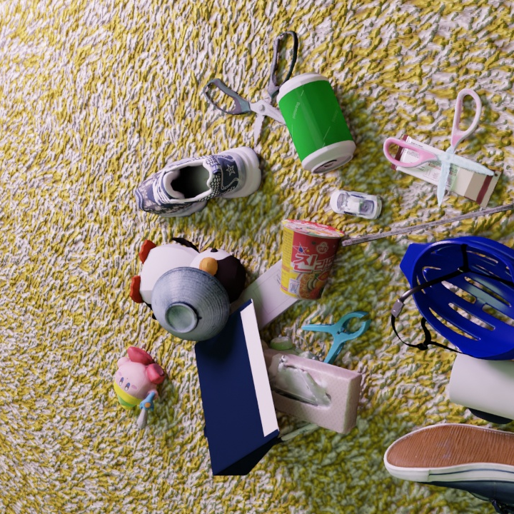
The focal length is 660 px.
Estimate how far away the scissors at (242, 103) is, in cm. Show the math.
Edge pixels: (213, 106), (295, 32)
Actual size across the line of sight ≈ 18.6 cm
Apparent size = √((295 − 213)² + (106 − 32)²) = 110 px
Distance = focal length × actual size ÷ apparent size = 660 × 18.6 ÷ 110 = 111.6 cm
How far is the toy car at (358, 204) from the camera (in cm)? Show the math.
Edge pixels: (330, 199), (381, 208)
Actual size across the line of sight ≈ 8.2 cm
Apparent size = √((381 − 330)² + (208 − 199)²) = 52 px
Distance = focal length × actual size ÷ apparent size = 660 × 8.2 ÷ 52 = 104.1 cm
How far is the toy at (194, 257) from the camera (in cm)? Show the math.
Edge pixels: (131, 277), (246, 272)
Actual size across the line of sight ≈ 20.2 cm
Apparent size = √((246 − 131)² + (277 − 272)²) = 115 px
Distance = focal length × actual size ÷ apparent size = 660 × 20.2 ÷ 115 = 115.9 cm
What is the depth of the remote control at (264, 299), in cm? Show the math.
Edge pixels: (231, 310), (280, 269)
Actual size across the line of sight ≈ 11.1 cm
Apparent size = √((280 − 231)² + (310 − 269)²) = 64 px
Distance = focal length × actual size ÷ apparent size = 660 × 11.1 ÷ 64 = 114.5 cm
